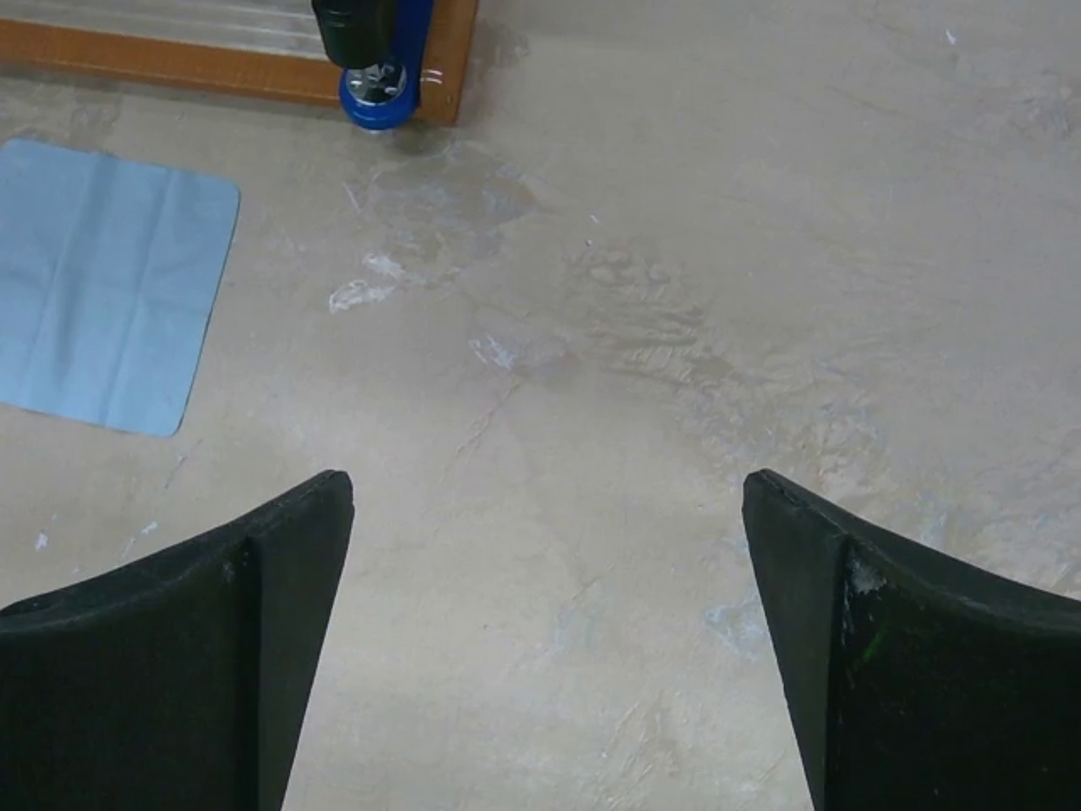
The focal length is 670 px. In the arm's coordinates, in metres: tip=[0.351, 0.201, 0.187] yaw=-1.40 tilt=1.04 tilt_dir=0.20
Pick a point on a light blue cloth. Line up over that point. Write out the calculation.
Light blue cloth: pixel (114, 245)
Where the gripper would land: (564, 499)
Gap right in the image ≈ -0.230 m
Gap up in the image ≈ 0.129 m
Image right, in the arm's axes = (cos(yaw), sin(yaw)) = (cos(-1.40), sin(-1.40)) = (0.170, -0.985)
Image up, in the arm's axes = (-sin(yaw), cos(yaw)) = (0.985, 0.170)
Move = gap right × image right + gap up × image up = -0.230 × (0.170, -0.985) + 0.129 × (0.985, 0.170) = (0.088, 0.248) m
Target = tip + move = (0.351, 0.201) + (0.088, 0.248) = (0.439, 0.449) m
Distance to move = √(0.088² + 0.248²) = 0.263 m
Already lined up (within 0.02 m)? 0.263 ≥ 0.02, so no
